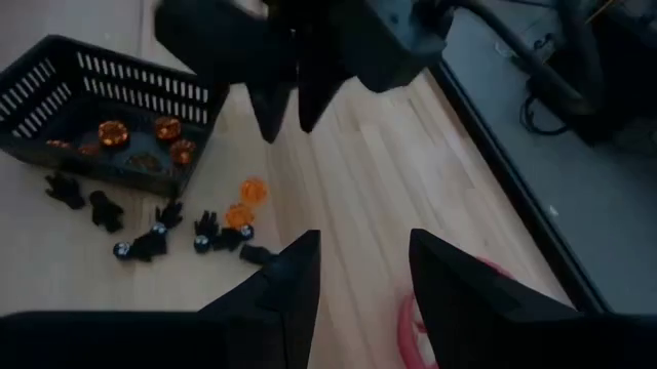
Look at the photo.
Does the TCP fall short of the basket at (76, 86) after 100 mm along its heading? Yes.
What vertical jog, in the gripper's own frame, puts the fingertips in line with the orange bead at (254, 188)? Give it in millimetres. Down: 53 mm.
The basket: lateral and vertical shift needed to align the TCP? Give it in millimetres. Left: 246 mm; up: 36 mm.
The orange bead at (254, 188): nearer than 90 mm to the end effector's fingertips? No.
